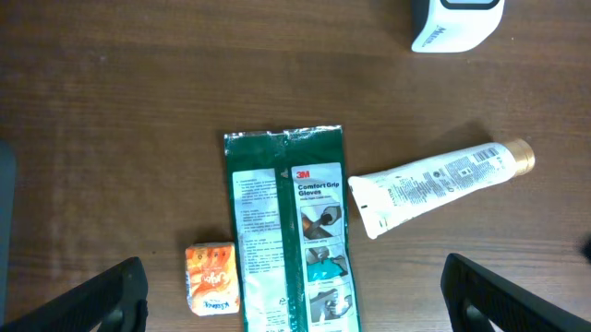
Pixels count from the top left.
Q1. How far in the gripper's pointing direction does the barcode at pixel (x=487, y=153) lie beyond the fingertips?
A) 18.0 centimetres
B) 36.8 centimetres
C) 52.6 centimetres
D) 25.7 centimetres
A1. D) 25.7 centimetres

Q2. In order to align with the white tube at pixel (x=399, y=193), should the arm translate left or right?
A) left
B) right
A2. B) right

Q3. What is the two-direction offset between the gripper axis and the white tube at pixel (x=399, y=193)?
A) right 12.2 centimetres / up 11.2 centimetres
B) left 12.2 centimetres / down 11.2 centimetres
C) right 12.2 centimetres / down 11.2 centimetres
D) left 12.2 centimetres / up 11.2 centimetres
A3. C) right 12.2 centimetres / down 11.2 centimetres

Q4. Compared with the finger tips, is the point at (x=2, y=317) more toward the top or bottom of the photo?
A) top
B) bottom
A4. B) bottom

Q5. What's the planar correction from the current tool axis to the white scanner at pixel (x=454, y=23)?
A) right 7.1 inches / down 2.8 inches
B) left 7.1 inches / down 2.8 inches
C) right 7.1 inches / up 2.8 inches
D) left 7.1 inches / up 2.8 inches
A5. C) right 7.1 inches / up 2.8 inches

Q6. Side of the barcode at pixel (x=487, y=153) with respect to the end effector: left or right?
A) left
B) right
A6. B) right

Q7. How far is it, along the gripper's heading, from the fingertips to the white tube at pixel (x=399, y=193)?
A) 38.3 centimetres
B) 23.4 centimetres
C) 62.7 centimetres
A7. B) 23.4 centimetres

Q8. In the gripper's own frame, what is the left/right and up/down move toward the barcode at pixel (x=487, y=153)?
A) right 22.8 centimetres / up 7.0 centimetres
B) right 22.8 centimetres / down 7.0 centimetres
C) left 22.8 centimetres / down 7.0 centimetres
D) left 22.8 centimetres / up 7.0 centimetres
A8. B) right 22.8 centimetres / down 7.0 centimetres

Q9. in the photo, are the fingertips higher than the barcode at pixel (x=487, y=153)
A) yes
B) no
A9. B) no

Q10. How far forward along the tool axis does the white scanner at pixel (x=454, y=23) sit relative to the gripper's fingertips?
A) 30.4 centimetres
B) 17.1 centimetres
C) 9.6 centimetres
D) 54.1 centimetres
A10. A) 30.4 centimetres

